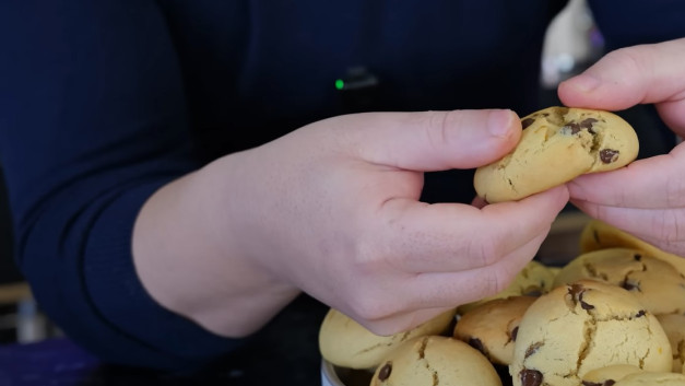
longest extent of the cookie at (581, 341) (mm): 63
